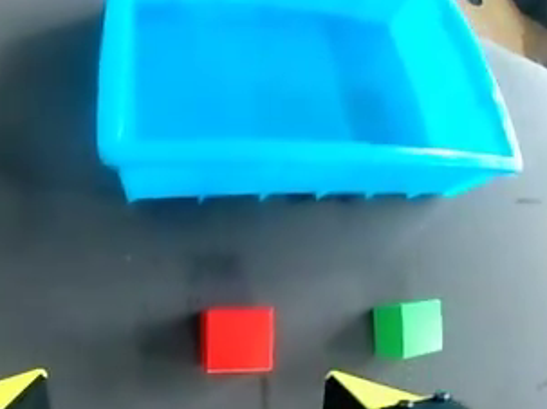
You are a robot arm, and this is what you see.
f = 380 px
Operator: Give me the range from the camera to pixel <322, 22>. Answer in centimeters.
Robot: Estimated at 26.9 centimeters.
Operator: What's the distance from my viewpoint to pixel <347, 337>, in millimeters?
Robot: That's 204 millimeters.
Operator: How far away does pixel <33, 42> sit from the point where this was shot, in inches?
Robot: Approximately 8.2 inches.
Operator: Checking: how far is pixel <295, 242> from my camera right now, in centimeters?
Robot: It's 21.2 centimeters away.
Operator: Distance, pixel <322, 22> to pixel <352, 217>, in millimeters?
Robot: approx 152 millimeters
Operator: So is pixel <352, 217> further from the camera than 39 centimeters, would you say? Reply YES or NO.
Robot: NO.
